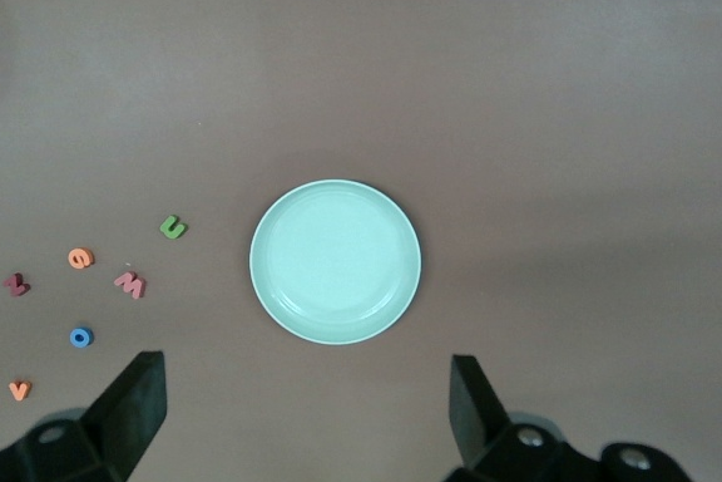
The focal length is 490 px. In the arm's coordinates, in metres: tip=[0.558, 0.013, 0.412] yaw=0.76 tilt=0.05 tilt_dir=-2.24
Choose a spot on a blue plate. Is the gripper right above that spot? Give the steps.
Blue plate: at (334, 256)
Going straight down, the gripper lands at: (347, 197)
Gap right in the picture ≈ -0.017 m
Gap up in the picture ≈ -0.071 m
Picture right, in the arm's axes = (cos(yaw), sin(yaw)) = (cos(0.76), sin(0.76)) = (0.725, 0.689)
Picture up, in the arm's axes = (-sin(yaw), cos(yaw)) = (-0.689, 0.725)
Move = gap right × picture right + gap up × picture up = -0.017 × (0.725, 0.689) + (-0.071) × (-0.689, 0.725) = (0.037, -0.063) m
Goal = tip + move = (0.558, 0.013) + (0.037, -0.063) = (0.595, -0.050) m
Distance to move = √(0.037² + (-0.063)²) = 0.073 m
Lined up (within 0.02 m)? 0.073 ≥ 0.02, so no
